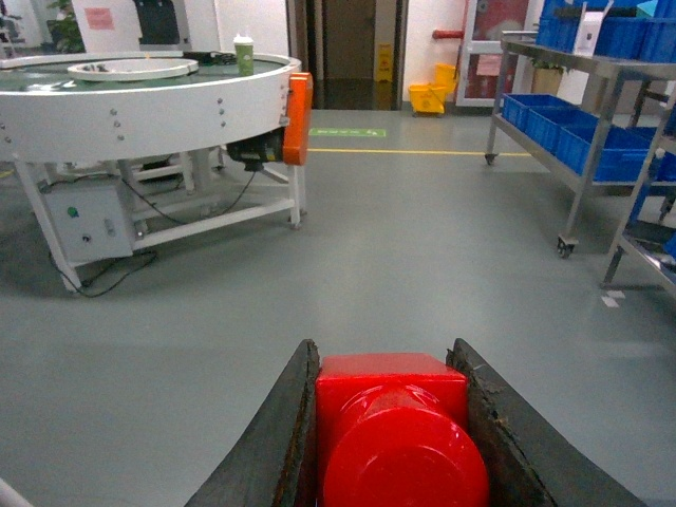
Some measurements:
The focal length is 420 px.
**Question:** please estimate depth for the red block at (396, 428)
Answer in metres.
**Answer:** 0.07 m

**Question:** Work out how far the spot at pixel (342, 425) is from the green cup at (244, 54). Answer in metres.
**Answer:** 2.12 m

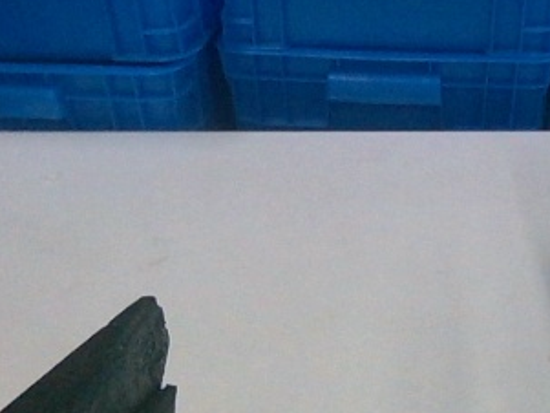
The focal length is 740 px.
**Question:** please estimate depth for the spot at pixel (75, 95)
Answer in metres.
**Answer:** 0.67 m

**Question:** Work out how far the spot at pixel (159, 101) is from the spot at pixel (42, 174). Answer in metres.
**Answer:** 0.11 m

